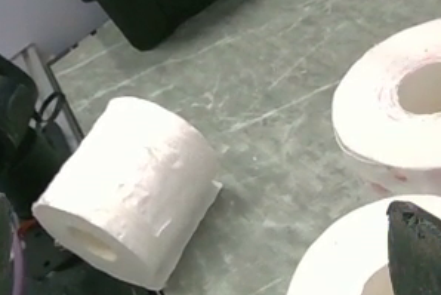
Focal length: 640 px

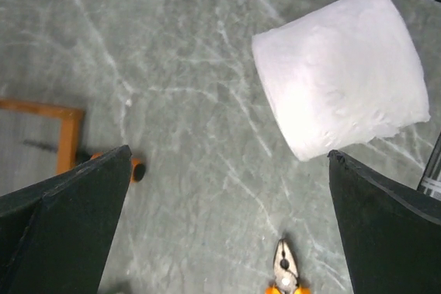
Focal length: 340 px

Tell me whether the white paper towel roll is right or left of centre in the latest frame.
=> right
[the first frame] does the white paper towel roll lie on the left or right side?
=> left
